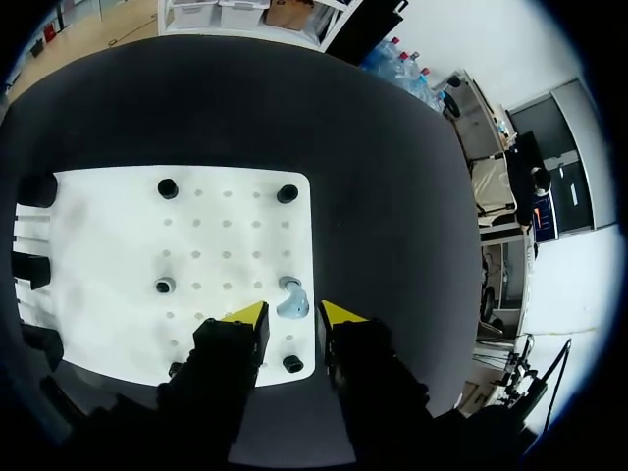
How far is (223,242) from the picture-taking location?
125 millimetres

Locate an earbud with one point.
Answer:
(291,299)

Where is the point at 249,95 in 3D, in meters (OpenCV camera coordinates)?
(-0.045, -0.117, 0.150)

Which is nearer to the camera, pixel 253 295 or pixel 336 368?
pixel 336 368

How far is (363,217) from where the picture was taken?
0.575ft

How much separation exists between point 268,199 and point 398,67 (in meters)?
1.55

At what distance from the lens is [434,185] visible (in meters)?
0.23

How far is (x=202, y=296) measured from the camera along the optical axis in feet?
0.38

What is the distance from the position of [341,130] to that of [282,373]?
21.4 cm

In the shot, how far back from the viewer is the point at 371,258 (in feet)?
0.57

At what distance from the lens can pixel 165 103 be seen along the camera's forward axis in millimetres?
121

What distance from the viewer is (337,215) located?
16.5 centimetres

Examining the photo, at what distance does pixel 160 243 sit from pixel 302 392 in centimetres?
15.5

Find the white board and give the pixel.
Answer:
[119,246]

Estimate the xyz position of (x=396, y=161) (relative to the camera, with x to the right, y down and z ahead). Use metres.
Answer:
(0.107, -0.076, 0.207)

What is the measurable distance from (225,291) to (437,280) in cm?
23.6

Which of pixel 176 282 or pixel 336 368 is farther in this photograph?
pixel 176 282

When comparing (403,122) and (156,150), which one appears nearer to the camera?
(156,150)

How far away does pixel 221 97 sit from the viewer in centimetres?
14.0
